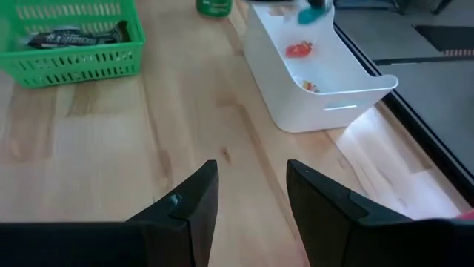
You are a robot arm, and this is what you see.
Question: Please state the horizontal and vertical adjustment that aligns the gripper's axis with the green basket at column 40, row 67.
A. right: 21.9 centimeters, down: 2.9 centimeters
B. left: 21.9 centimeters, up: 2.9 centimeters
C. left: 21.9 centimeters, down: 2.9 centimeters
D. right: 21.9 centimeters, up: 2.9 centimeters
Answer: B

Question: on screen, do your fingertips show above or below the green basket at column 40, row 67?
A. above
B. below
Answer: B

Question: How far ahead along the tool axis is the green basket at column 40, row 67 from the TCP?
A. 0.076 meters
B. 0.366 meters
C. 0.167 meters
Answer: C

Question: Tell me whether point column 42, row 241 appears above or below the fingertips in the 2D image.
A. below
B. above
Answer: A

